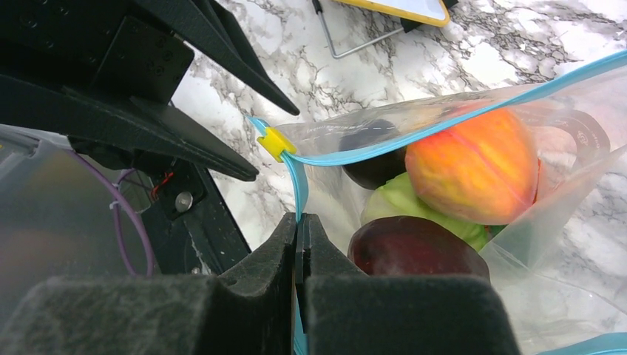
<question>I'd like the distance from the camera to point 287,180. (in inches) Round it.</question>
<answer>16 inches</answer>
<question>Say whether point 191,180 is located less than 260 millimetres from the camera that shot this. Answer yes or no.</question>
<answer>No</answer>
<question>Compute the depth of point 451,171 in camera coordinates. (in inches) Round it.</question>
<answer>7 inches</answer>
